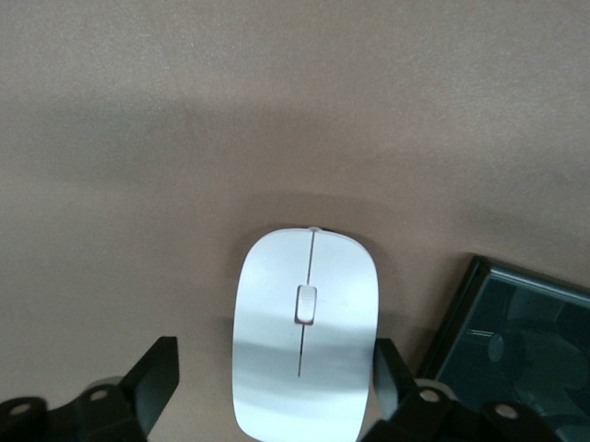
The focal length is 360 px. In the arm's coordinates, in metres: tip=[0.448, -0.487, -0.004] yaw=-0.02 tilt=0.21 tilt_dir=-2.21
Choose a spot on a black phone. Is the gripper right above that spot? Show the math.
Black phone: pixel (516, 341)
Where the gripper would land: (275, 359)
Offset right in the image ≈ 0.098 m
Offset up in the image ≈ 0.022 m
Image right, in the arm's axes = (cos(yaw), sin(yaw)) = (cos(-0.02), sin(-0.02)) = (1.000, -0.020)
Image up, in the arm's axes = (-sin(yaw), cos(yaw)) = (0.020, 1.000)
Move = offset right × image right + offset up × image up = 0.098 × (1.000, -0.020) + 0.022 × (0.020, 1.000) = (0.098, 0.020) m
Goal = tip + move = (0.448, -0.487) + (0.098, 0.020) = (0.546, -0.467) m
Length of the move = √(0.098² + 0.020²) = 0.100 m
Lined up (within 0.02 m)? 0.100 ≥ 0.02, so no
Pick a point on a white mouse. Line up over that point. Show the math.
White mouse: pixel (306, 331)
Where the gripper would land: (275, 359)
Offset right in the image ≈ 0.016 m
Offset up in the image ≈ 0.029 m
Image right, in the arm's axes = (cos(yaw), sin(yaw)) = (cos(-0.02), sin(-0.02)) = (1.000, -0.020)
Image up, in the arm's axes = (-sin(yaw), cos(yaw)) = (0.020, 1.000)
Move = offset right × image right + offset up × image up = 0.016 × (1.000, -0.020) + 0.029 × (0.020, 1.000) = (0.017, 0.029) m
Goal = tip + move = (0.448, -0.487) + (0.017, 0.029) = (0.465, -0.458) m
Length of the move = √(0.017² + 0.029²) = 0.034 m
Lined up before moving (within 0.02 m)? 0.034 ≥ 0.02, so no
